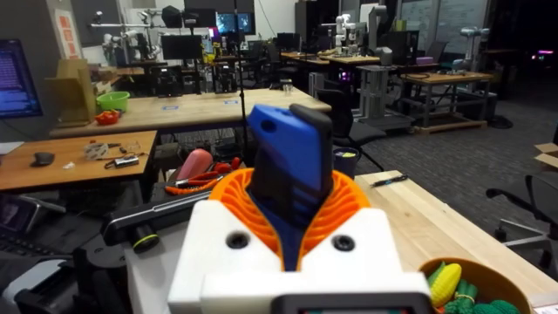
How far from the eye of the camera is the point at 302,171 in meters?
0.12
